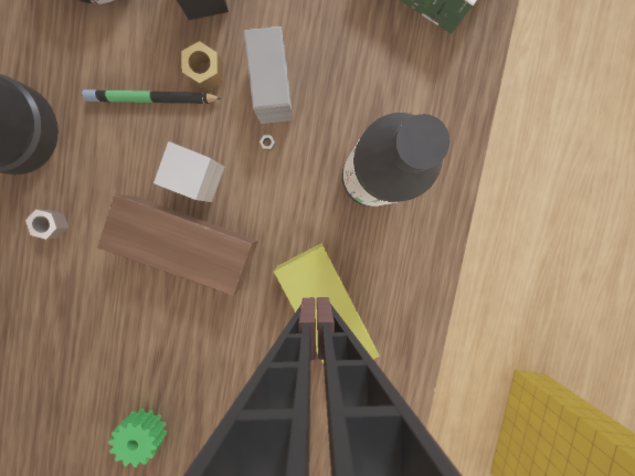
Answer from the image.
Based on this photo, what's the distance between the box at [320, 282] and the nut at [263, 140]? Report lengths in centimeters. A rough figure will do. Digits only.
15

Guess how far the block at [177, 243] is from the lens. Report lengths in centimeters. A rough figure will do. Digits only.
24

What's the z-distance of the point at [377, 338] from the camera? Report lengths in centimeters. A rough figure will do. Digits only.
29

Let me know the depth of the pen at [149, 96]. Report lengths in centimeters. A rough figure will do. Digits only.
25

Which one is more in the foreground, the bottle at [395, 159] or the box at [320, 282]?
bottle

If you measured from the camera, would the point at [402, 383] or the point at [609, 249] be closer?
point at [402, 383]

Give me the depth of the point at [532, 162]. Report lengths in centimeters. A rough figure will do. Digits only.
109

Work out how far the nut at [263, 140] is from the camera's viewpoint. Report lengths in centimeters. A rough figure will do. Digits only.
26

